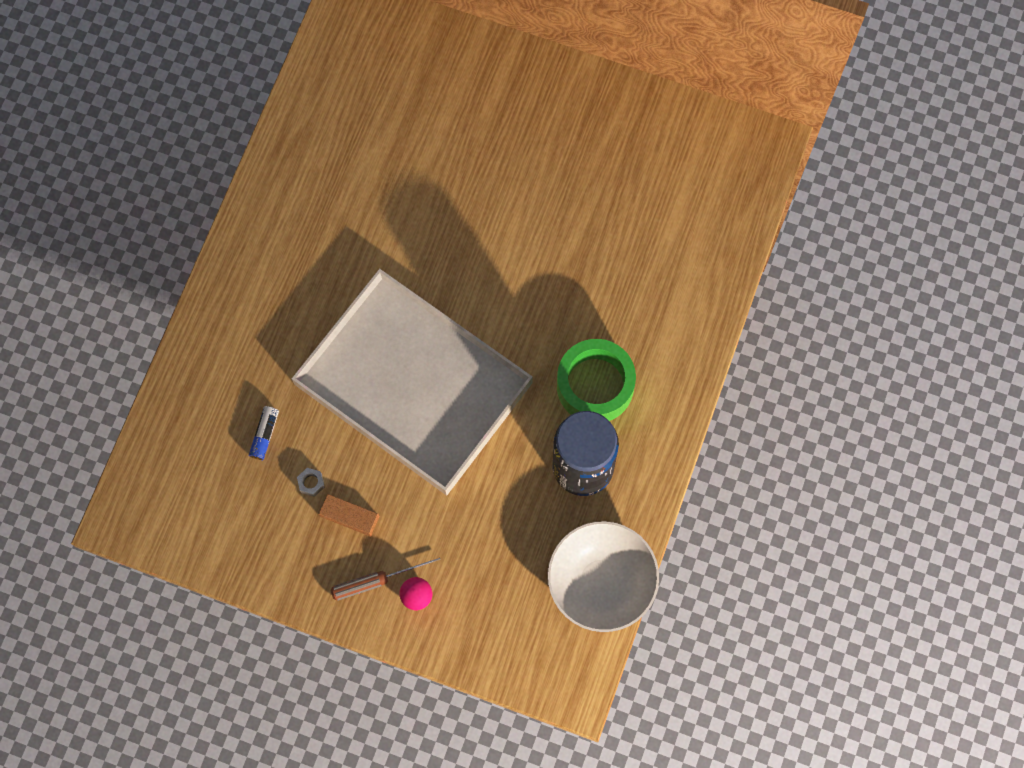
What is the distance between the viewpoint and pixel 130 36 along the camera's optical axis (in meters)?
3.127

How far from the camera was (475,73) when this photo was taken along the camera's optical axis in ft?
7.983

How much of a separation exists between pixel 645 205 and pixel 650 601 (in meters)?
0.561

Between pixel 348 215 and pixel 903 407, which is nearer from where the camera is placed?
pixel 348 215

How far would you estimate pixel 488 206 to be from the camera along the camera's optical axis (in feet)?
7.805

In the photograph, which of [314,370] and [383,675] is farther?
[383,675]

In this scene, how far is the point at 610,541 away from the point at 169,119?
132.1 cm

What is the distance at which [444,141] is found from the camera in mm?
2406

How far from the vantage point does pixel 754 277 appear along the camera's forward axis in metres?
2.347

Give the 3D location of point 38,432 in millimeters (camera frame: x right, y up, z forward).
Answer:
(-812, -83, 2929)

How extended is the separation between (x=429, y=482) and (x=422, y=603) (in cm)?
16.8

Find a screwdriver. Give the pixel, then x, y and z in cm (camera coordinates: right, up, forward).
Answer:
(366, 583), at (-18.9, -25.9, 222.1)

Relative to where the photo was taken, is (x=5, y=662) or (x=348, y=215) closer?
(x=348, y=215)

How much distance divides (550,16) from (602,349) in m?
0.482

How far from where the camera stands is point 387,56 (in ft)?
8.012

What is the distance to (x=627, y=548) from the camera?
2230 mm

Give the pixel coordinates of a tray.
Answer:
(413,381)

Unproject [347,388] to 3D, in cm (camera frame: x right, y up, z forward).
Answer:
(-22.2, -0.6, 230.8)

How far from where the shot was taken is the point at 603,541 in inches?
88.00
